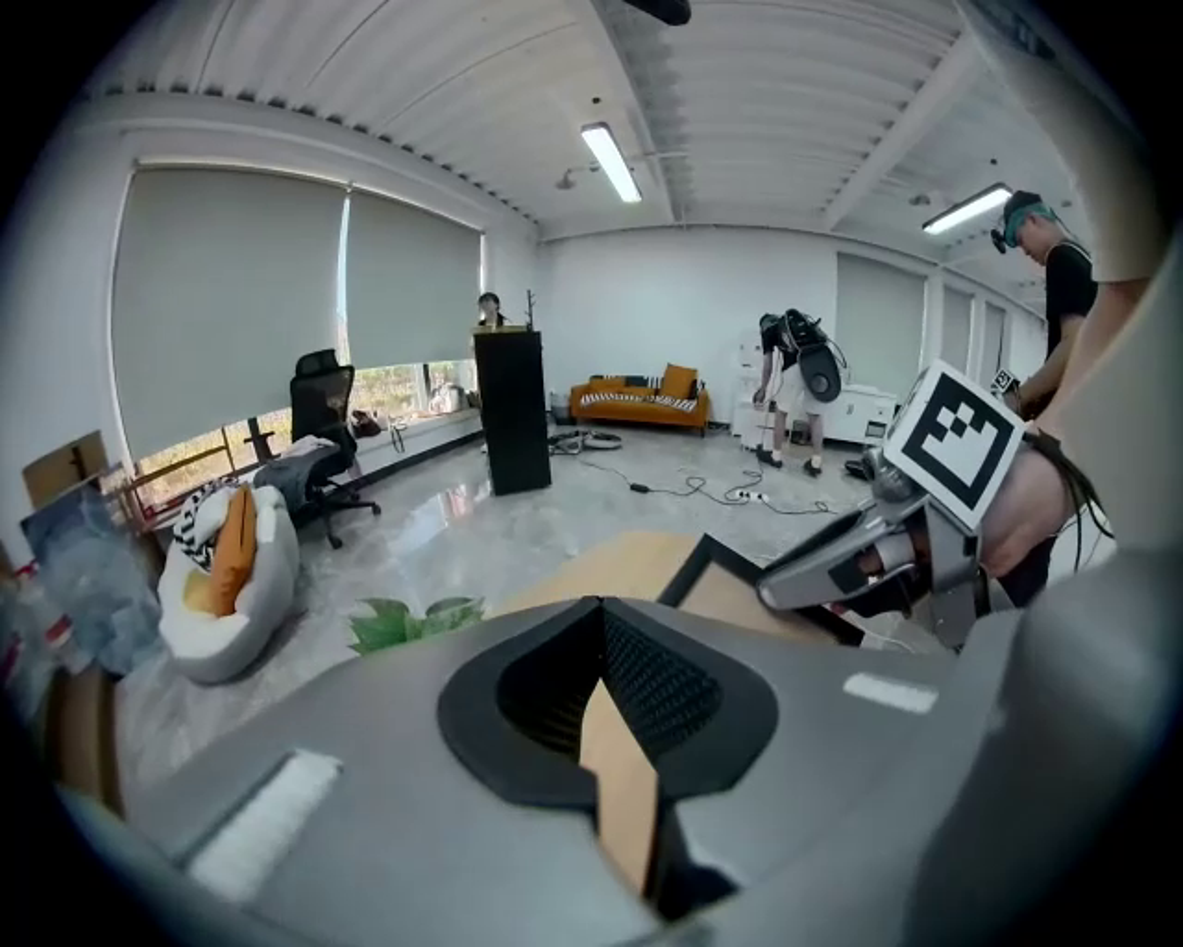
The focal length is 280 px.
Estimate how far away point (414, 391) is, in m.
2.423
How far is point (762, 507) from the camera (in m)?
1.633
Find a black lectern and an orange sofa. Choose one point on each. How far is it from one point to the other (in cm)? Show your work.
Black lectern: at (514, 411), depth ≈ 164.6 cm
Orange sofa: at (636, 400), depth ≈ 329.7 cm
Gap in the image plane ≈ 110.4 cm
Depth gap = 329.7 − 164.6 = 165.1 cm
Distance = √(gap in the image plane² + depth gap²) = √(110.4² + 165.1²) = 198.6 cm
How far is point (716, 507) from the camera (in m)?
1.662
